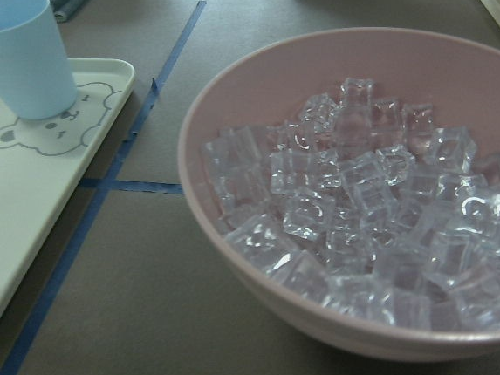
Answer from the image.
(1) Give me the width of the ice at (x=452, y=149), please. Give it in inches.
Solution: Approximately 1.0in
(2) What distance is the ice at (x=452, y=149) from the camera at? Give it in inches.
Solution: Approximately 9.4in
